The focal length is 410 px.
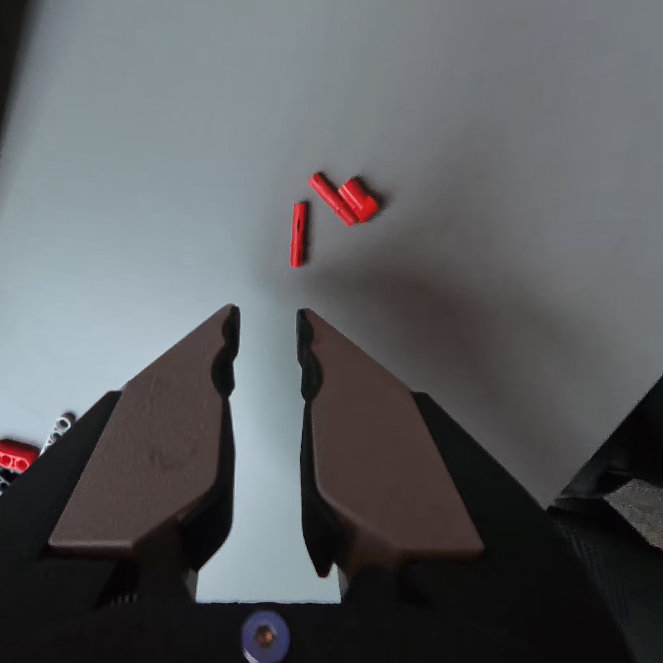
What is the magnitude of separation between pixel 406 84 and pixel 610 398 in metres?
0.15

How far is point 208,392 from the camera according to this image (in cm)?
9.0

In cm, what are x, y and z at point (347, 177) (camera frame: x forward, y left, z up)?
(16.3, -0.4, 5.8)

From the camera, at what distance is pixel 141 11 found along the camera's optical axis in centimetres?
14.3

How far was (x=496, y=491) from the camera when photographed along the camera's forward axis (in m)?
0.08

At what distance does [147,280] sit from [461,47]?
0.472ft

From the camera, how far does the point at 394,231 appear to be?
17.0 cm

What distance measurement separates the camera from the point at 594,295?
182 mm

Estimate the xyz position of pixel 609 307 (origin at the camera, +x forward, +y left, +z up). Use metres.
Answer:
(0.183, -0.106, 0.009)

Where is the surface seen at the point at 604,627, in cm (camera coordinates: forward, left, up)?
(5.9, -3.5, -3.9)

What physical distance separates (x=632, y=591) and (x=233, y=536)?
226mm

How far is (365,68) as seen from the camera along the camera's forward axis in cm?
15.5

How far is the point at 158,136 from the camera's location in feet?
0.50

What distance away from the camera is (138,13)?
14.3 cm

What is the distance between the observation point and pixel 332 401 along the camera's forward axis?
92 mm

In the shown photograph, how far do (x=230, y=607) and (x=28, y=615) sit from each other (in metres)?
0.03

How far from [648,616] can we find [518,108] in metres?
0.28
